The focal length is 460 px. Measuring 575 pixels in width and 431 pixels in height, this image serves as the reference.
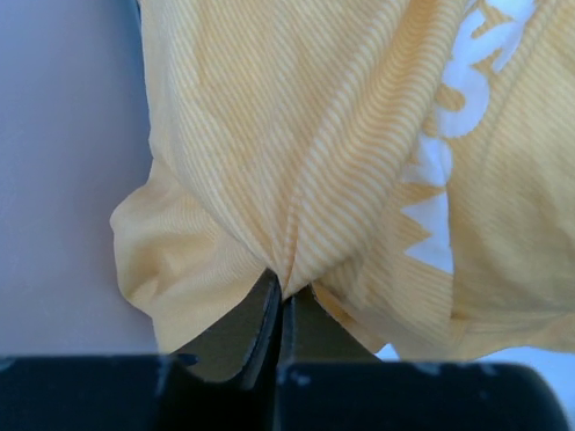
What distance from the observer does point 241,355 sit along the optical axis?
77 mm

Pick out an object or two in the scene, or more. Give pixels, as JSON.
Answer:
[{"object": "pillowcase", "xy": [319, 110]}, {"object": "bare table", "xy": [17, 168]}]

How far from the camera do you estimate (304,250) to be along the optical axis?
0.118 meters

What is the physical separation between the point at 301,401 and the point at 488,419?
0.012 metres

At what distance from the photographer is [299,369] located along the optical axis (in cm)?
3.3

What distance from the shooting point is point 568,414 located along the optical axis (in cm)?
34.0

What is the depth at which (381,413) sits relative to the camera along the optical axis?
3.0cm

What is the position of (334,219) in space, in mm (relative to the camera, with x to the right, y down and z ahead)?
(12, 1, 118)

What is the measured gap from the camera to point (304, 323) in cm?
9.2

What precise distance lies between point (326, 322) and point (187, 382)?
0.057 m

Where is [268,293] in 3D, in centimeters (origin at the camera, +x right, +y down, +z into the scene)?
(-0.5, 1.9, 11.3)

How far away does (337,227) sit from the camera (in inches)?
4.64

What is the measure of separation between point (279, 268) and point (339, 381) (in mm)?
91

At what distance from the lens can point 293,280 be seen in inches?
4.60
